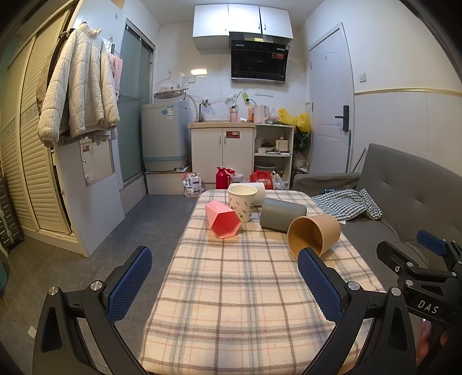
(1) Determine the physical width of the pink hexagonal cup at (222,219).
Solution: 6.1 centimetres
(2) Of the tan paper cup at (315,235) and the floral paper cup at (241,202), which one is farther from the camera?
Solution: the floral paper cup
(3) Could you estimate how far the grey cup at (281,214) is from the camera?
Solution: 37.9 centimetres
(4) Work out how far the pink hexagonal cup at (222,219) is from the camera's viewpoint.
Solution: 36.8 centimetres
